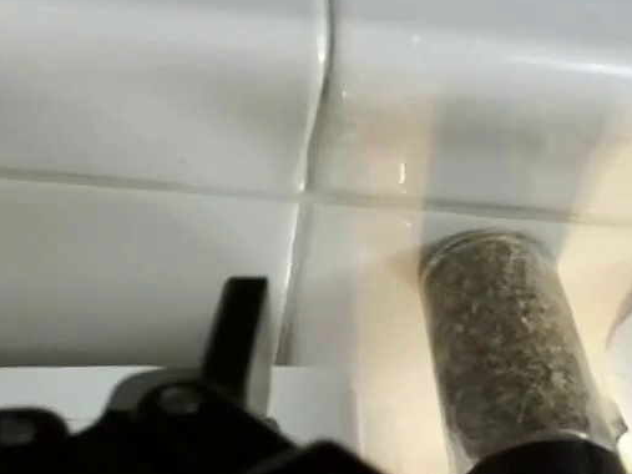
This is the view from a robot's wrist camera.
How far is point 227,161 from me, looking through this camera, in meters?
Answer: 0.257 m
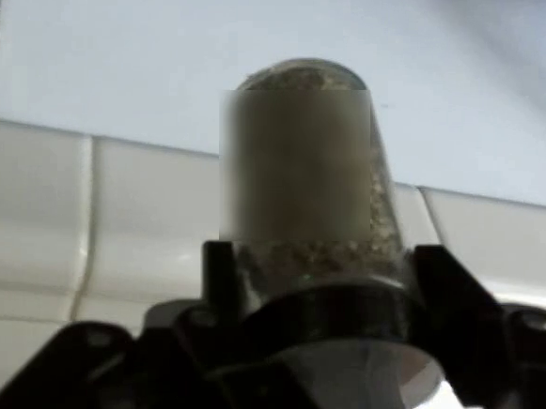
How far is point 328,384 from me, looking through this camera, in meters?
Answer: 0.148 m
